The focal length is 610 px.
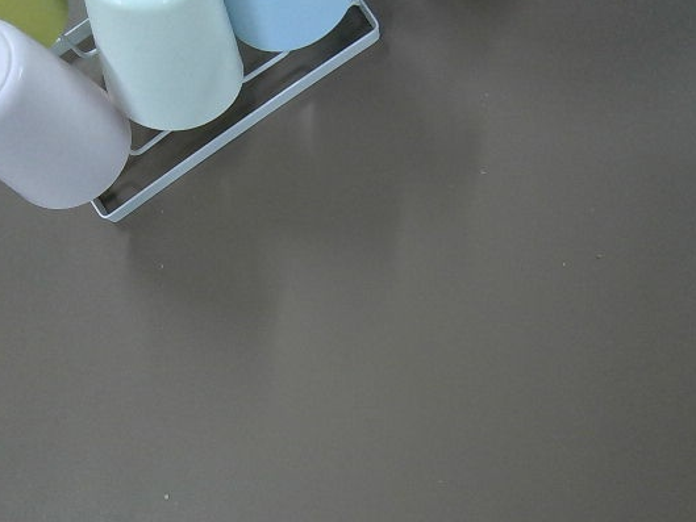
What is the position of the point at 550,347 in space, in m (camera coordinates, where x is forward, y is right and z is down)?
(0.384, 0.127, 0.055)

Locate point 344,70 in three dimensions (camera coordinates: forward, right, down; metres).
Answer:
(0.422, -0.003, -0.130)

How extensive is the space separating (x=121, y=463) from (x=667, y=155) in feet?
1.336

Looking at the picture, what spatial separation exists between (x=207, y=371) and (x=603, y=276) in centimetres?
26.3

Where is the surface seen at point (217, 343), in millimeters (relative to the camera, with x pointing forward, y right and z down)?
(406, -87, 55)

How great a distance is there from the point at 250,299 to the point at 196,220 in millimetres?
67

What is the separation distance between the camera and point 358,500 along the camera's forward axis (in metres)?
0.384

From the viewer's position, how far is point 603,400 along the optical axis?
376 mm

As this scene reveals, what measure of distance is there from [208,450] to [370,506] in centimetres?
11.1

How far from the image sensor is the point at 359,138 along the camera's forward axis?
41.4 cm

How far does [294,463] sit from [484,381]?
0.436 ft

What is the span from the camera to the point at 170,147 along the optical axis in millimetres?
425

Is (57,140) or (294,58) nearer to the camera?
(57,140)

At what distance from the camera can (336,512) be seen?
38.4 cm

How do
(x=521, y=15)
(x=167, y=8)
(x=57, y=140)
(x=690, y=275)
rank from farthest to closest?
(x=521, y=15)
(x=690, y=275)
(x=57, y=140)
(x=167, y=8)

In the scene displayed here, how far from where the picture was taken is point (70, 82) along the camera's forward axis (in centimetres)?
30.0

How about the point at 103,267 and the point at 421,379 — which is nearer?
the point at 421,379

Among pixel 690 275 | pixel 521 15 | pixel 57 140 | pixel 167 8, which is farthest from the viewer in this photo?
pixel 521 15

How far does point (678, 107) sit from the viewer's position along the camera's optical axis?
0.395 m

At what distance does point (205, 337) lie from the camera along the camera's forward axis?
0.408m

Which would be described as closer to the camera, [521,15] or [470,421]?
[470,421]

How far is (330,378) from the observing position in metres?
0.395

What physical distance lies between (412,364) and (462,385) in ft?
0.111
